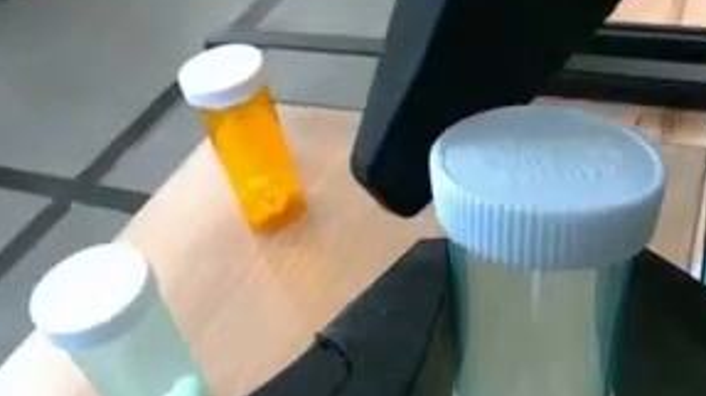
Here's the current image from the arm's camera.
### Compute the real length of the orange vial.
6.5 cm

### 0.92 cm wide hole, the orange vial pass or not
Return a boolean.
false

